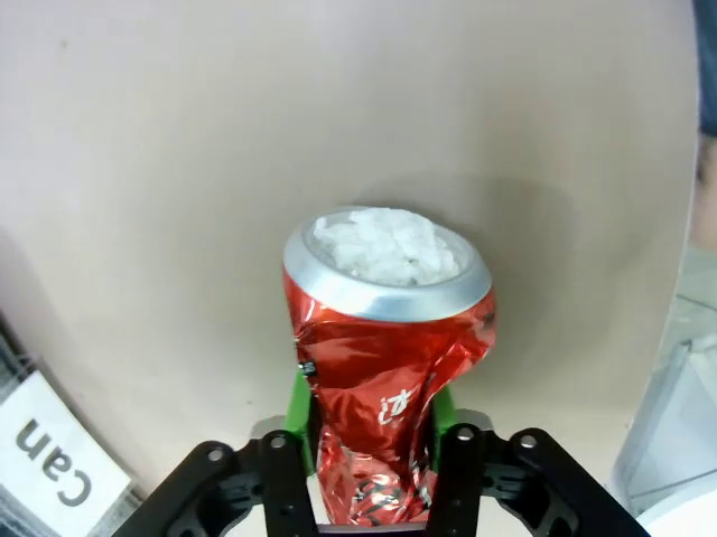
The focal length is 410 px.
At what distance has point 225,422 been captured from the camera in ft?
0.612

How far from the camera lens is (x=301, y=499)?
3.21 inches

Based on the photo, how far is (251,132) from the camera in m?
0.114

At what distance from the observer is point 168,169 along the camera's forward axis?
0.403 feet

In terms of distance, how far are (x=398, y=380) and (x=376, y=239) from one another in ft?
0.112

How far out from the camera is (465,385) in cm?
15.4

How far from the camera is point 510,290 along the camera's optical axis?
0.130 metres

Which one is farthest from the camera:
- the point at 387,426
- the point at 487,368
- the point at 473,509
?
the point at 487,368

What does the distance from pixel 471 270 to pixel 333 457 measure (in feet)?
0.214

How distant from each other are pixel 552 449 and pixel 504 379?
0.196 feet

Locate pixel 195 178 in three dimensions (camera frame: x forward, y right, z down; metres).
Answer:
(0.124, -0.053, -0.032)

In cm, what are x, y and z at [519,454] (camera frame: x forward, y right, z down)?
(9.1, 4.0, 4.5)

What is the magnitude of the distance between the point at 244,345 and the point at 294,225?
58mm

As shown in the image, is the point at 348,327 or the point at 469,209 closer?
the point at 348,327

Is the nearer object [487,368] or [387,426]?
[387,426]

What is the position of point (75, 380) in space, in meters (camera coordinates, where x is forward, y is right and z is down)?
(0.195, -0.167, 0.062)

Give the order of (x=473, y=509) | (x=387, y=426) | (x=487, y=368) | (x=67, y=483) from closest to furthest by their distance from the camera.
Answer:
(x=473, y=509)
(x=387, y=426)
(x=487, y=368)
(x=67, y=483)

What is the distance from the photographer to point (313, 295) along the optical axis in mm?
88

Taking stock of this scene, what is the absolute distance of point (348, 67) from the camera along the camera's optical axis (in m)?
0.102

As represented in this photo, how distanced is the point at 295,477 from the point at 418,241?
0.212 feet

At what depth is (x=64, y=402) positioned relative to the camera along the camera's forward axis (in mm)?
210

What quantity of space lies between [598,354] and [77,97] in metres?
0.218

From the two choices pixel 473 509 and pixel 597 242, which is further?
pixel 597 242
